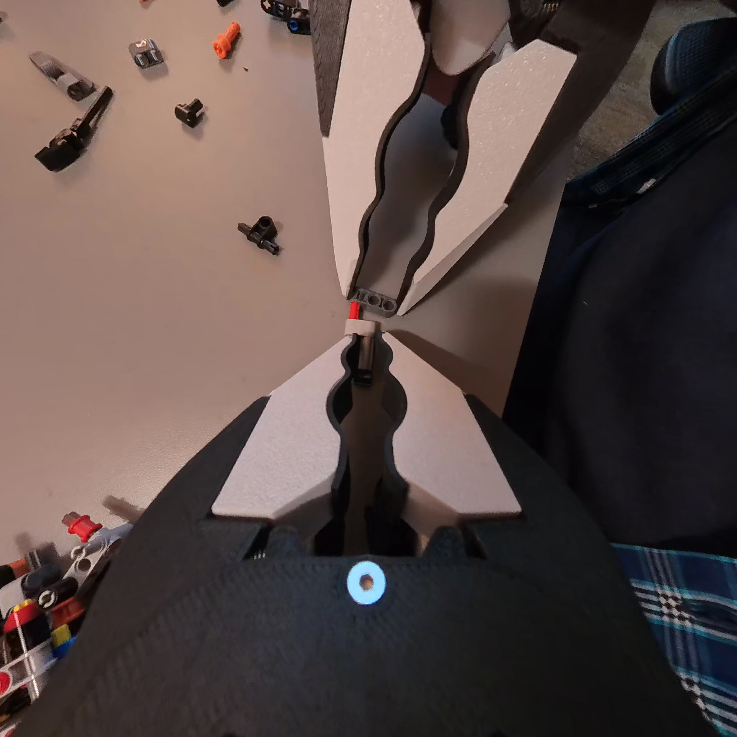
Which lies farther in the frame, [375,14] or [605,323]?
[605,323]

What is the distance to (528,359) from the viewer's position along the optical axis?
6.53 inches

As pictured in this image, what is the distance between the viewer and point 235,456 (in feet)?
0.247

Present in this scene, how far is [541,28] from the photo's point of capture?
9.2 cm

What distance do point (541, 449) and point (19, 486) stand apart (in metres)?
0.234

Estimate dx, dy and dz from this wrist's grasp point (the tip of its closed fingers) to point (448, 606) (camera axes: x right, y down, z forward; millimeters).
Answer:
(12, 51, -105)

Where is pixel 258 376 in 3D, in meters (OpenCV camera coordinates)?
(-0.053, 0.004, 0.150)

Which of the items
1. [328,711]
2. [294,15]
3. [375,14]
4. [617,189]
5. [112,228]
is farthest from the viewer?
[617,189]

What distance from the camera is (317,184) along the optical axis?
0.173 meters

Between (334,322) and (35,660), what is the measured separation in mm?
155

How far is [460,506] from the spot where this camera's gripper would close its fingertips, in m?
0.100

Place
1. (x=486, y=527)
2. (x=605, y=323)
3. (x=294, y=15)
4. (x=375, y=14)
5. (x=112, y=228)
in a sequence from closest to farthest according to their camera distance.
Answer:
(x=486, y=527)
(x=375, y=14)
(x=605, y=323)
(x=112, y=228)
(x=294, y=15)

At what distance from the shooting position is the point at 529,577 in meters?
0.053

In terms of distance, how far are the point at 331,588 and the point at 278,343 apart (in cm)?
12.2

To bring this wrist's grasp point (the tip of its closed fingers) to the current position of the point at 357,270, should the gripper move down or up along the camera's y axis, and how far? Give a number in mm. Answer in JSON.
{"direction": "up", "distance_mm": 29}

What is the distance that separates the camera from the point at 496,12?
9.8 cm

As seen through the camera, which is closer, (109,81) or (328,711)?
(328,711)

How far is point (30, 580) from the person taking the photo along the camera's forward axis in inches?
4.52

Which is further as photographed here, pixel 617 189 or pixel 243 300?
pixel 617 189

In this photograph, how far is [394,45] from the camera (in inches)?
3.68

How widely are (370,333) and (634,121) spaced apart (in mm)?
1674

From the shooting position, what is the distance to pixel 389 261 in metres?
0.167

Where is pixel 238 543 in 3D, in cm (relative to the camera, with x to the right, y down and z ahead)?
(-2.5, 3.3, 5.8)

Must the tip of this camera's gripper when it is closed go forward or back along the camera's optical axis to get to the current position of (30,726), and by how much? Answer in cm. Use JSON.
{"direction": "back", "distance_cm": 11.2}

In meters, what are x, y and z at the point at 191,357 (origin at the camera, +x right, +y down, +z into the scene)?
(-0.086, -0.005, 0.150)

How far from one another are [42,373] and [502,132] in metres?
0.216

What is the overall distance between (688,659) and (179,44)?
1.182ft
